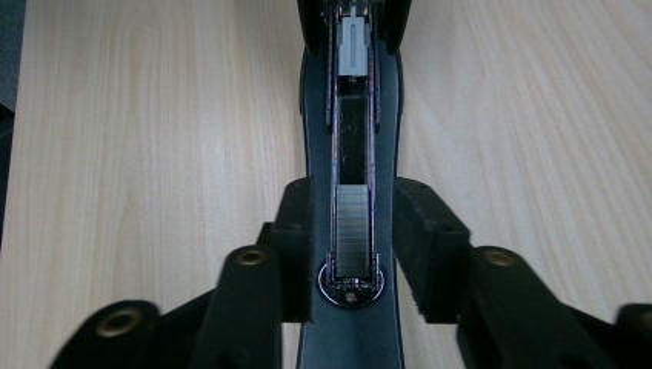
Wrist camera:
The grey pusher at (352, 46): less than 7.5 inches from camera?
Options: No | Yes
Yes
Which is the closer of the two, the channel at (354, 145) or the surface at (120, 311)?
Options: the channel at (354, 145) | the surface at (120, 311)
the surface at (120, 311)
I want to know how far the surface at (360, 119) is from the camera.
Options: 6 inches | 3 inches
6 inches
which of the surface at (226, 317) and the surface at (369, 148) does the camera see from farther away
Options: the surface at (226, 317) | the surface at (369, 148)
the surface at (369, 148)
